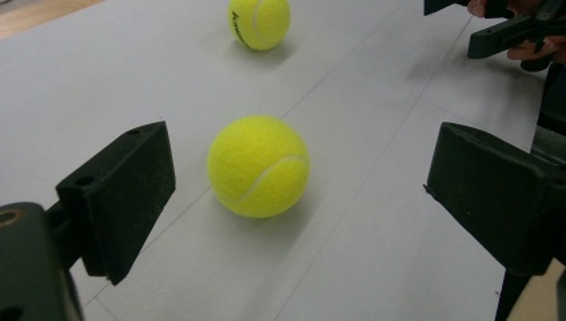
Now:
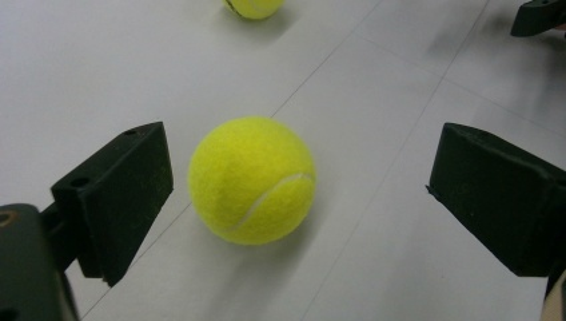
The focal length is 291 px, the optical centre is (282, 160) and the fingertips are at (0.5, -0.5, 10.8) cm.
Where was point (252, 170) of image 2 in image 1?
[259, 149]
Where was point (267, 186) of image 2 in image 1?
[271, 162]
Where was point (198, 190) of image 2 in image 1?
[216, 168]
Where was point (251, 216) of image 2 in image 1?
[258, 185]
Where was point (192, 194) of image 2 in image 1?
[211, 172]
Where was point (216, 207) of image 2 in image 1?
[231, 179]
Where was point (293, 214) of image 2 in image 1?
[291, 187]
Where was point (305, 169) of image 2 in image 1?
[300, 153]
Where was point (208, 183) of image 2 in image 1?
[225, 161]
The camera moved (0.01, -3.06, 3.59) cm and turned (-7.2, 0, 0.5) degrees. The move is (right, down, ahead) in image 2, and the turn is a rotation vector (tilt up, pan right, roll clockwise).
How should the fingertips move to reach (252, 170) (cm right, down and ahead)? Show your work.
Same point in image 1: (259, 149)
Lens distortion: small
Without the rotation = (259, 149) rotated by (7.2, 0, -0.5) degrees = (258, 112)
Disparity in y = 112 - 170 = -58 px
Pixels from centre = 112 - 160 = -48 px
Depth = (focal length * move down - pixels from centre * move ahead) / disparity = (291 * (-3.06) - (-48) * 3.59) / (-58) = (-890.46 - (-172.32)) / (-58) = -718.14 / (-58) = 12.4 cm
Right of the camera = (x - centre x) * depth / focal length = (252 - 282) * 12.4 / 291 = -1.3 cm
Down from the camera = (y - centre y) * depth / focal length = (170 - 160) * 12.4 / 291 = 0.4 cm
Offset = (right, down, depth) - fingertips = (-1.3, 0.4, 12.4) - (0.5, -0.5, 10.8) = (-1.8, 0.9, 1.6) cm
If I closed now, would that point be between the fingertips? maybe
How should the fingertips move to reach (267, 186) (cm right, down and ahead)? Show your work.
Same point in image 1: (271, 162)
Lens distortion: small
Without the rotation = (271, 162) rotated by (7.2, 0, -0.5) degrees = (271, 125)
Disparity in y = 125 - 186 = -61 px
Pixels from centre = 125 - 160 = -35 px
Depth = (focal length * move down - pixels from centre * move ahead) / disparity = (291 * (-3.06) - (-35) * 3.59) / (-61) = (-890.46 - (-125.65)) / (-61) = -764.81 / (-61) = 12.5 cm
Right of the camera = (x - centre x) * depth / focal length = (267 - 282) * 12.5 / 291 = -0.6 cm
Down from the camera = (y - centre y) * depth / focal length = (186 - 160) * 12.5 / 291 = 1.1 cm
Offset = (right, down, depth) - fingertips = (-0.6, 1.1, 12.5) - (0.5, -0.5, 10.8) = (-1.1, 1.6, 1.7) cm
If I closed now, would that point be between the fingertips? no
